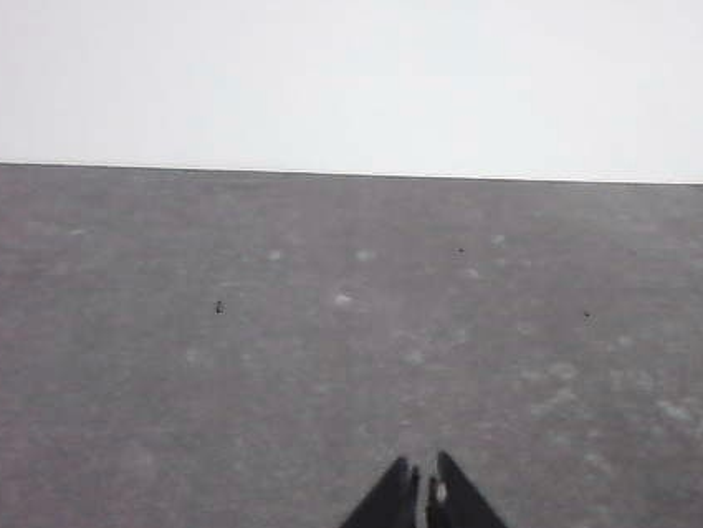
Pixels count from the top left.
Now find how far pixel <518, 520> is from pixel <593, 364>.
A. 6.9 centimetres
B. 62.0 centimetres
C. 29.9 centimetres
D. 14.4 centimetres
D
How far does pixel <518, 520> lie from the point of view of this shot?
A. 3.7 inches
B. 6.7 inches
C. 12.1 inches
C
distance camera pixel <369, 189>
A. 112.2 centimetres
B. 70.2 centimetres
B
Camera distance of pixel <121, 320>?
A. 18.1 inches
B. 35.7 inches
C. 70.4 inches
A
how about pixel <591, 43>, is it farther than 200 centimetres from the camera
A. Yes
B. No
B
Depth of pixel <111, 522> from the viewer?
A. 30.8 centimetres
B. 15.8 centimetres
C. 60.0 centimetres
A
